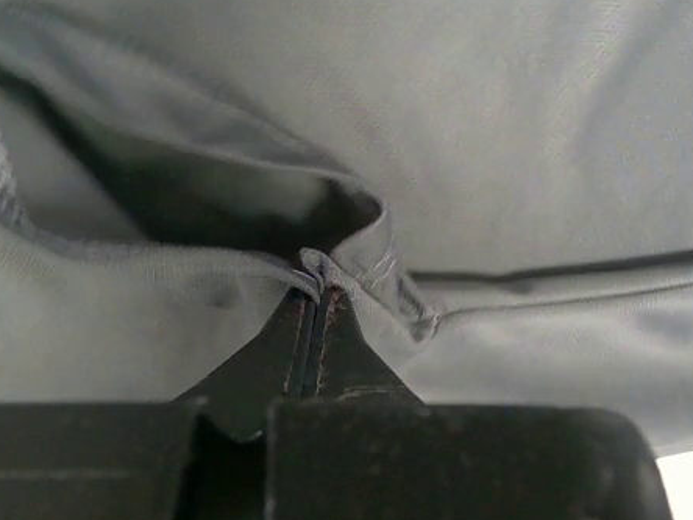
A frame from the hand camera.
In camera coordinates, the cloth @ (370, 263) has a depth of 17.6 cm.
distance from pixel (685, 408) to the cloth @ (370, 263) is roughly 17.6 cm
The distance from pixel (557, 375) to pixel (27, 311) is 18.1 cm.
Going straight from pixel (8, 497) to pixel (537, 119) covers 16.4 cm.
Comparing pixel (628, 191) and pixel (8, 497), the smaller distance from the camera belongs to pixel (8, 497).
